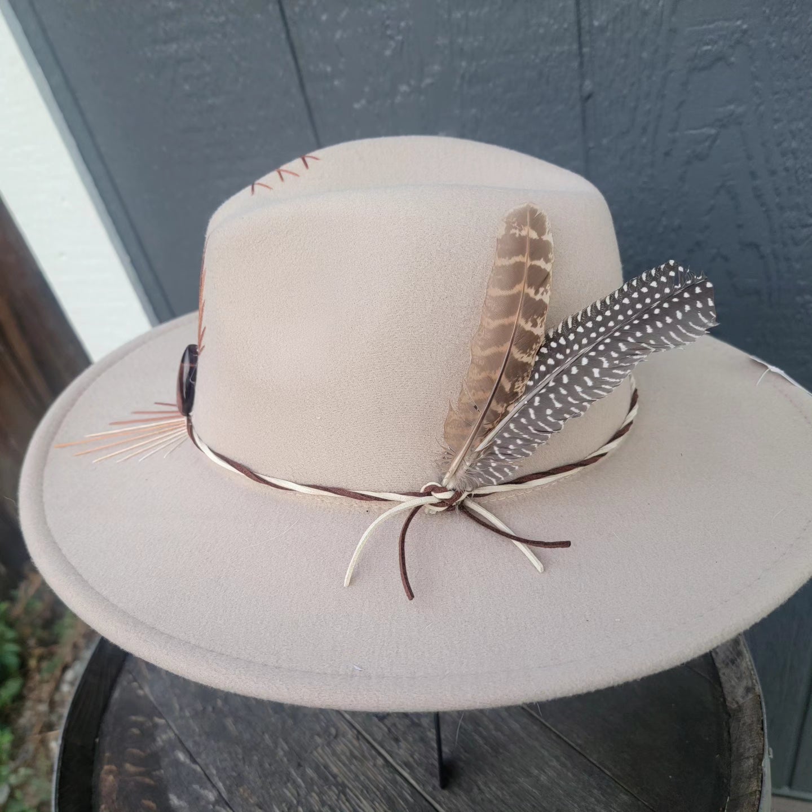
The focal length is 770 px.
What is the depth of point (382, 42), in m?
0.470
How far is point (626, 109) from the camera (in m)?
0.441
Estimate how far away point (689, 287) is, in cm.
29.6
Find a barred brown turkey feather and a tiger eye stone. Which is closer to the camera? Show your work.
Barred brown turkey feather: pixel (502, 335), depth ~ 29.7 cm
Tiger eye stone: pixel (186, 380), depth ~ 40.5 cm
Depths: 29.7 < 40.5
Closer to the camera: barred brown turkey feather
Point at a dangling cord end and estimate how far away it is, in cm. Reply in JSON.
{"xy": [404, 553], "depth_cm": 30.9}
